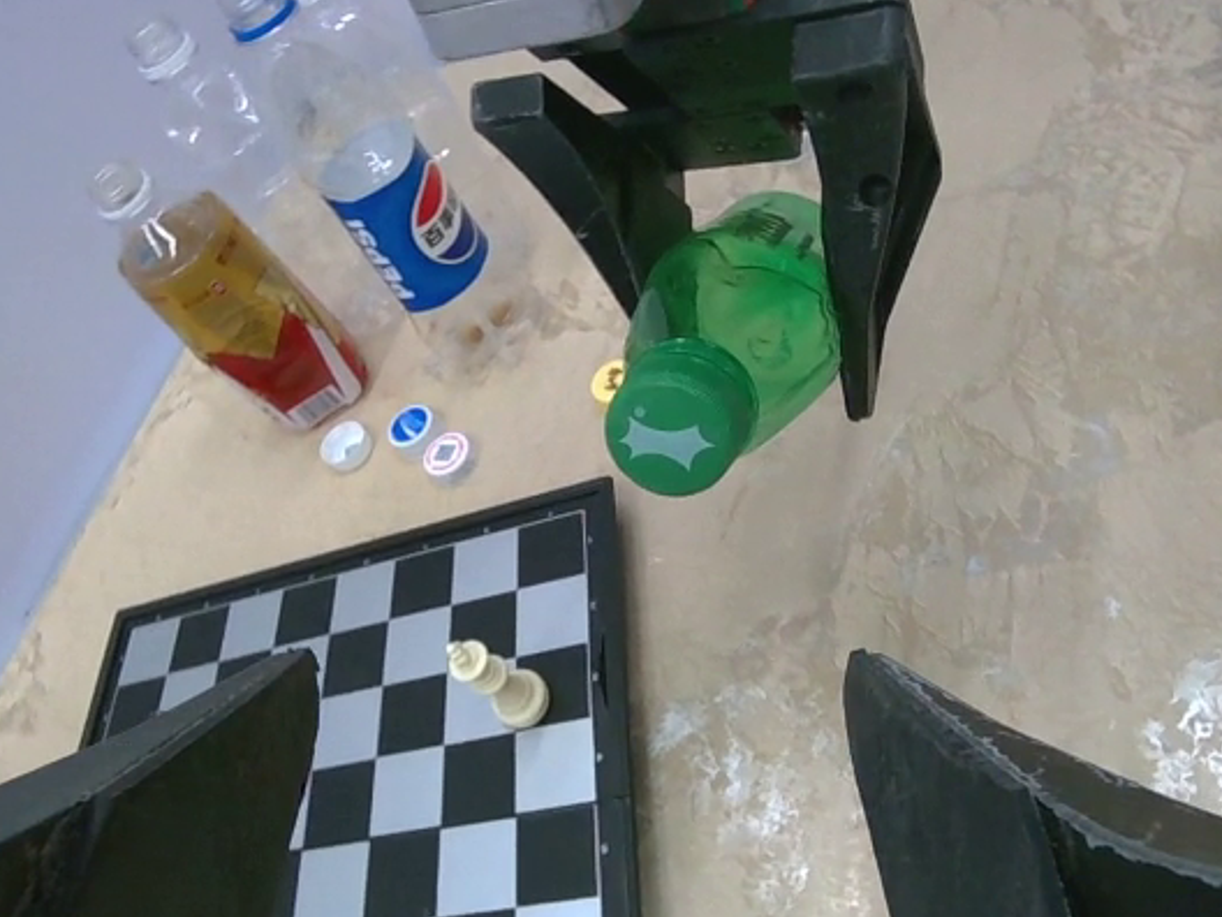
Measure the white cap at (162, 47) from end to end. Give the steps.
Real size ≈ 3.0 cm
Endpoints: (137, 60), (189, 34)
Size in pixels = √((189 - 137)² + (60 - 34)²) = 58 px
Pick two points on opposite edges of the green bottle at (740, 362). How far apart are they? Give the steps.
Real size ≈ 5.4 cm
Endpoints: (659, 262), (788, 422)
Size in pixels = √((788 - 659)² + (422 - 262)²) = 206 px
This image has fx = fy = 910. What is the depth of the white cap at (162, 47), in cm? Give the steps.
Depth = focal length × real size / size in pixels = 910 × 3.0 / 58 = 47.1 cm
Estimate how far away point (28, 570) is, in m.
0.615
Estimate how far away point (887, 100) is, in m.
0.190
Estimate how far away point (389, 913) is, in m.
0.370
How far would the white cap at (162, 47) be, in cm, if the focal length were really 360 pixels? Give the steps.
Depth = focal length × real size / size in pixels = 360 × 3.0 / 58 = 18.6 cm
